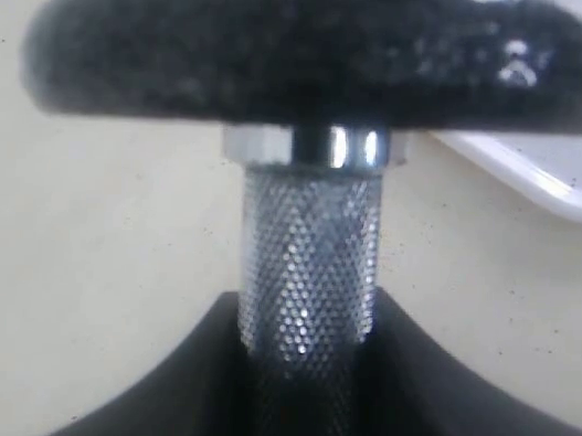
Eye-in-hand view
(1) What's the range from the camera to point (251, 209)?
Solution: Close to 0.091 meters.
(2) Measure the straight-line distance from the bar near (307, 264) to the black disc near (320, 53).
Solution: Around 0.038 meters.
(3) For this image, determine the depth of the black disc near (320, 53).
Solution: Approximately 0.061 meters.
